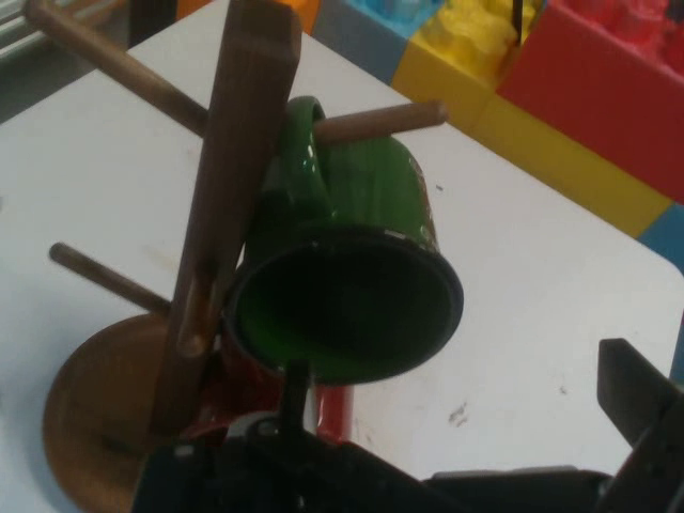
The point at (399, 249) has a depth from the camera of 22.4 cm.
The point at (579, 440) has a depth from the camera of 52.1 cm.
The point at (63, 393) has a depth from the camera of 40.5 cm.
The point at (584, 238) has a depth from the camera of 66.1 cm.
